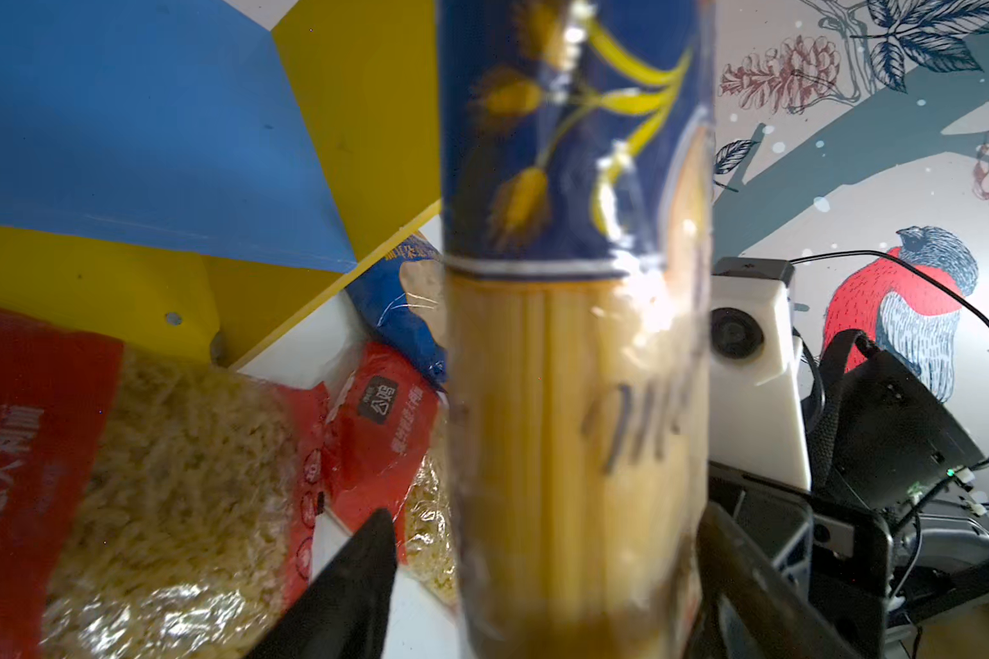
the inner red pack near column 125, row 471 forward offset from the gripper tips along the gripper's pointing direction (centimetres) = 9.0
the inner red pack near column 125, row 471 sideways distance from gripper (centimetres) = left: 20.3
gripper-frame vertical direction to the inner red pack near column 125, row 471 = down
